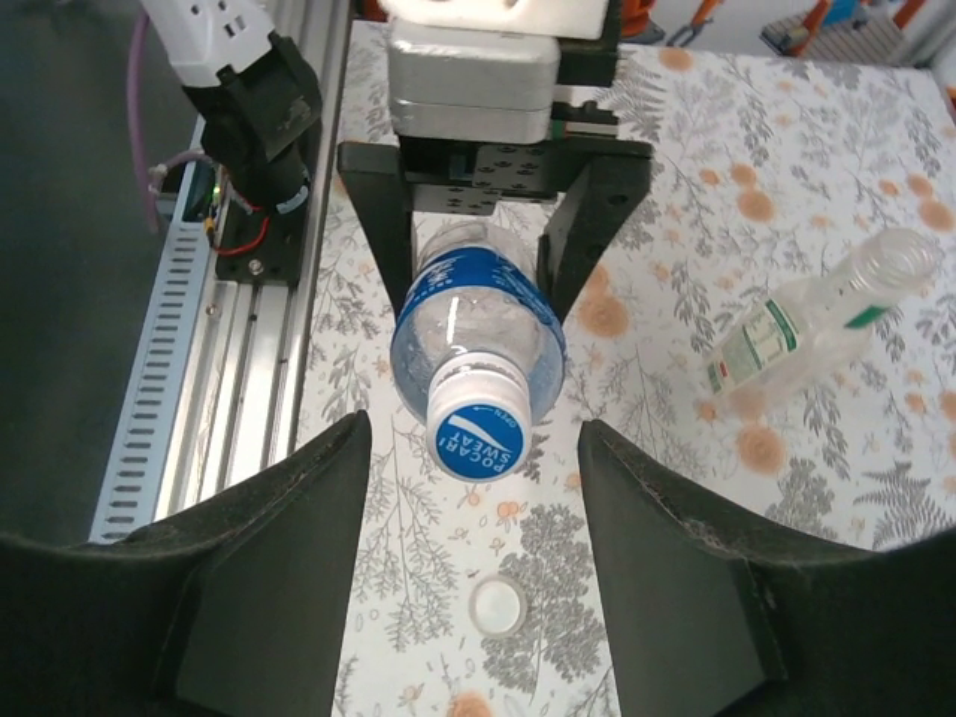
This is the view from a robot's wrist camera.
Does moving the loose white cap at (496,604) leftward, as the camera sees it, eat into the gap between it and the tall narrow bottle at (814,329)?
no
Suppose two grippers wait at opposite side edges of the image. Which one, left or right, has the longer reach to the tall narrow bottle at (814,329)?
left
